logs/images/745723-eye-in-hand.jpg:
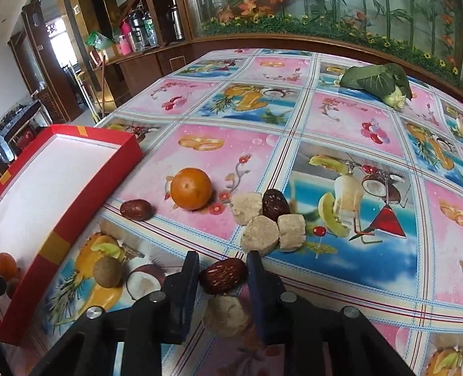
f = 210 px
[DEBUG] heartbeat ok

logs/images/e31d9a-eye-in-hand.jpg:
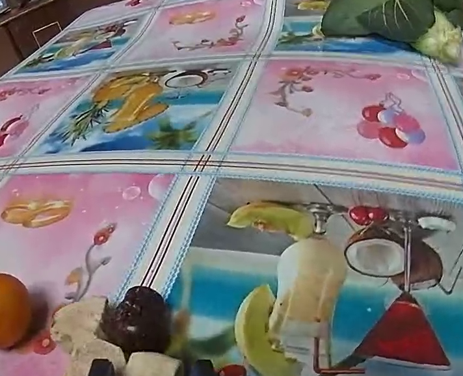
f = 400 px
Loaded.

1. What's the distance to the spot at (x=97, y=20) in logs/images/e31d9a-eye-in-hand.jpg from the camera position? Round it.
Roughly 0.50 m
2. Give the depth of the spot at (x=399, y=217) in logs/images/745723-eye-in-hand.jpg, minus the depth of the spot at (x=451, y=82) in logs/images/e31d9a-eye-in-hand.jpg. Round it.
-0.12 m
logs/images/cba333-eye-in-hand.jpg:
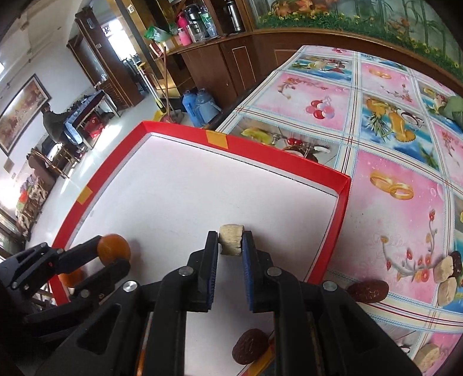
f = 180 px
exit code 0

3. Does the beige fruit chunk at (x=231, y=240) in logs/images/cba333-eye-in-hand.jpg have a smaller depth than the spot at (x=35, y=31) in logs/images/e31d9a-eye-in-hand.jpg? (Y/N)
Y
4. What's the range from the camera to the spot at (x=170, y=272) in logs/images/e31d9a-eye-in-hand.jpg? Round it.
Roughly 0.16 m
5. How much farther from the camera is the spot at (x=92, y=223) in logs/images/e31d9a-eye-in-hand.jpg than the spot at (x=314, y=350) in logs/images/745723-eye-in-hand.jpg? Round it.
0.14 m
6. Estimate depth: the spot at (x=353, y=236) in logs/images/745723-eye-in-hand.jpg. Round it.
Roughly 0.13 m
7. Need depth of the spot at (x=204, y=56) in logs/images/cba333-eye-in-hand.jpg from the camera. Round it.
Roughly 1.11 m
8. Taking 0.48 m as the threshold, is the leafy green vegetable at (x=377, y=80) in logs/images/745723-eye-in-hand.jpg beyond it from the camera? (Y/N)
N
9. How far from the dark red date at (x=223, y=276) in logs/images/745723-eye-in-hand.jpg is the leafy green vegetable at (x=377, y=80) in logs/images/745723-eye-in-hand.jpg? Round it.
Roughly 0.37 m
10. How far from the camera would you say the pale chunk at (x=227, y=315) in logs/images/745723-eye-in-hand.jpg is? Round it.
Roughly 0.09 m
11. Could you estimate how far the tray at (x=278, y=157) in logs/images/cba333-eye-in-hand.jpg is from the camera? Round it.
Roughly 0.14 m
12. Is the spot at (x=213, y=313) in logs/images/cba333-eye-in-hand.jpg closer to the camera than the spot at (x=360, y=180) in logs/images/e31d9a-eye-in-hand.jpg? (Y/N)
Y
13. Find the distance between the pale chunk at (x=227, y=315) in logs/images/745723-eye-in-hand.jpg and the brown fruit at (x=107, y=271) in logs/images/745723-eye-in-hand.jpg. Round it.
Roughly 0.08 m
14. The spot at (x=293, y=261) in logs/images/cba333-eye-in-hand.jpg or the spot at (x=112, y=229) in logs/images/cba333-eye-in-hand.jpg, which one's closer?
The spot at (x=293, y=261) in logs/images/cba333-eye-in-hand.jpg
